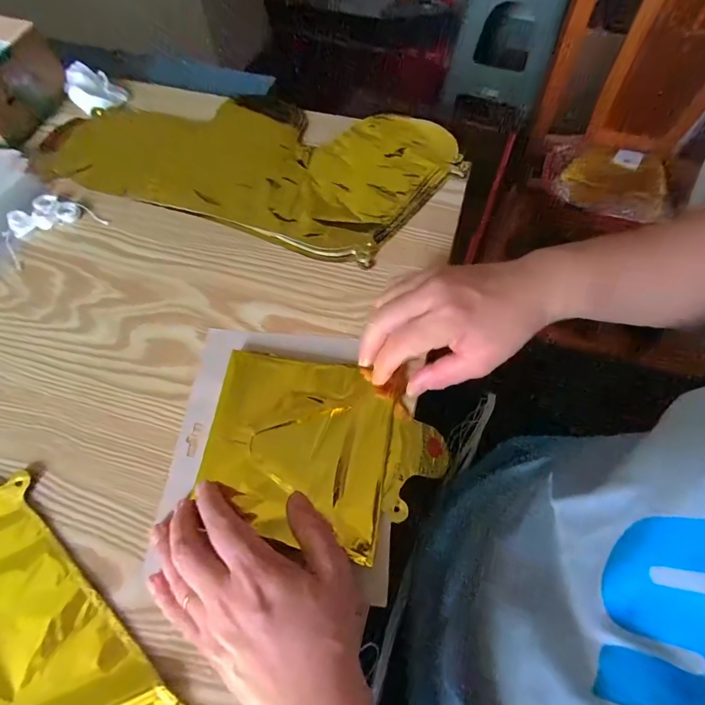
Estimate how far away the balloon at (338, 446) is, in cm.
30.6
